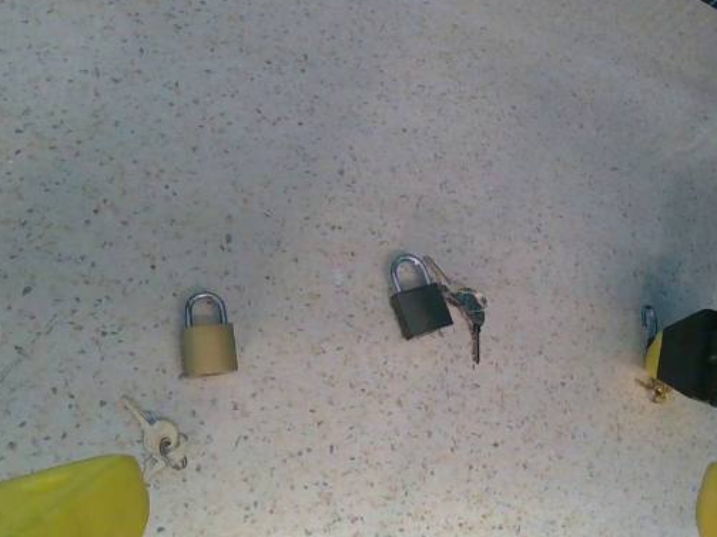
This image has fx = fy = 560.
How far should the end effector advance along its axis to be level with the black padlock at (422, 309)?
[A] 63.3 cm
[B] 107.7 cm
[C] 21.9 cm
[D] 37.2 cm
C

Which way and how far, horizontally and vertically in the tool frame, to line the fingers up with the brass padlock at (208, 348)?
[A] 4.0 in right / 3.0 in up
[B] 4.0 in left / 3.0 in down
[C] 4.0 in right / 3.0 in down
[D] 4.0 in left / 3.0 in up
B

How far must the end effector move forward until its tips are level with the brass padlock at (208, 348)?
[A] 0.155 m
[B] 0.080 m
A

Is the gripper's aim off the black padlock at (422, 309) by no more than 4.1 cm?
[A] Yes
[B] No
B

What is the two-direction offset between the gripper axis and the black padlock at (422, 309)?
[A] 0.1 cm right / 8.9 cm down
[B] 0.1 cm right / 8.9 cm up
A

